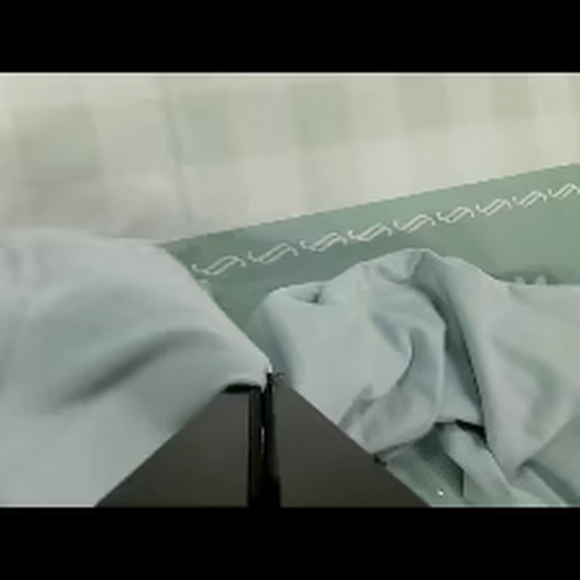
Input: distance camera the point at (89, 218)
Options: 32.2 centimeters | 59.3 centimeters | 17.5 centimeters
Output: 32.2 centimeters
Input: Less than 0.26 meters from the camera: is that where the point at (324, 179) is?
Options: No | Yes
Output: No
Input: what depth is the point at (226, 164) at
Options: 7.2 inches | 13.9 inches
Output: 13.9 inches
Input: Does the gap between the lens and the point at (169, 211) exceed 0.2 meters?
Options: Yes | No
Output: Yes
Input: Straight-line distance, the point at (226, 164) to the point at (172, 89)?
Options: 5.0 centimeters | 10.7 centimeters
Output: 5.0 centimeters
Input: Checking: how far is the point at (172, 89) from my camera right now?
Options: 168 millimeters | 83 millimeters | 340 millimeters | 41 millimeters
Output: 340 millimeters
